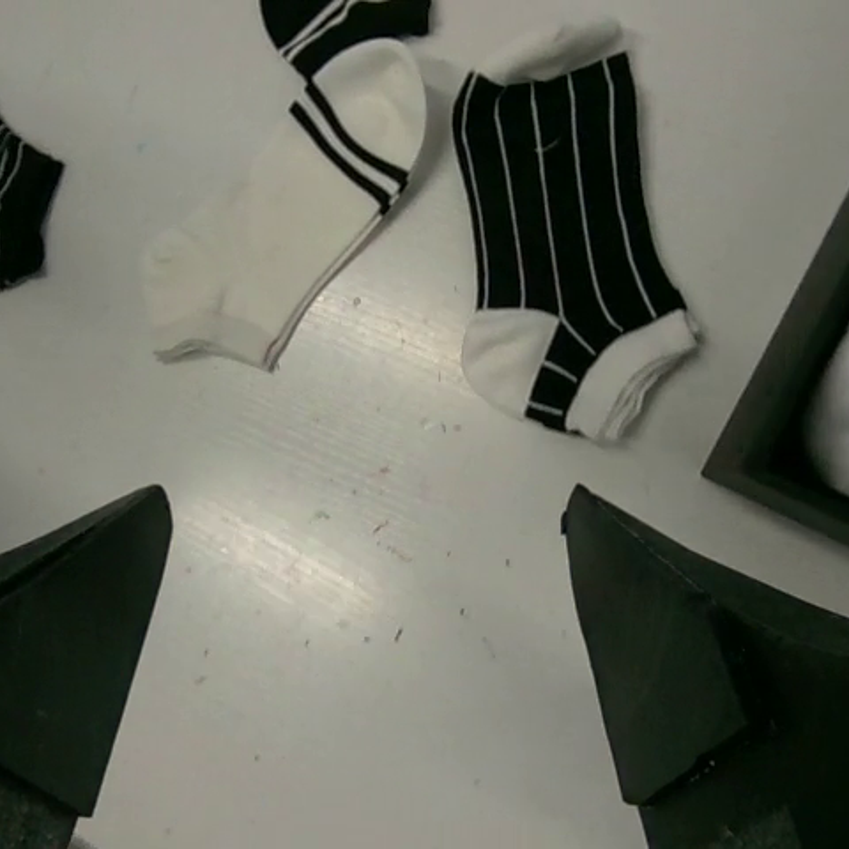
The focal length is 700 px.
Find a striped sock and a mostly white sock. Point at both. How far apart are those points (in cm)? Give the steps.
Striped sock: at (581, 322), depth ~ 31.3 cm
Mostly white sock: at (230, 282), depth ~ 36.7 cm
Gap across the image ~ 17.2 cm
Depth gap = 36.7 - 31.3 = 5.4 cm
Total distance = sqrt(gap across the image**2 + depth gap**2) = sqrt(17.2**2 + 5.4**2) = 18.0 cm
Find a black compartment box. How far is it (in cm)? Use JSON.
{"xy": [757, 460], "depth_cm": 23.3}
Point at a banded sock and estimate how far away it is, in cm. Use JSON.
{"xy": [310, 30], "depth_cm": 36.5}
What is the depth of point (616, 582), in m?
0.116
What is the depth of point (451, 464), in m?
0.333
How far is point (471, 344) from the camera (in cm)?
32.7
